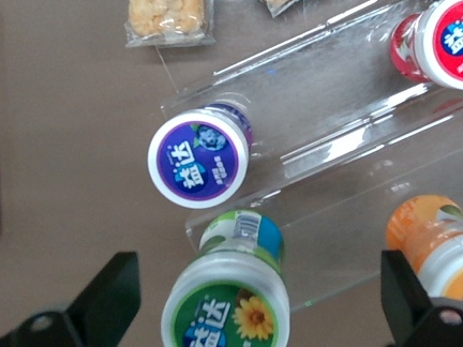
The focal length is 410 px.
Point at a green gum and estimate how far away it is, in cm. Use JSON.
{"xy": [225, 315], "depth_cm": 17.3}
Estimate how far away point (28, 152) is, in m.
0.398
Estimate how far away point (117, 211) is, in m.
0.404
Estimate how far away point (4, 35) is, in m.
0.389
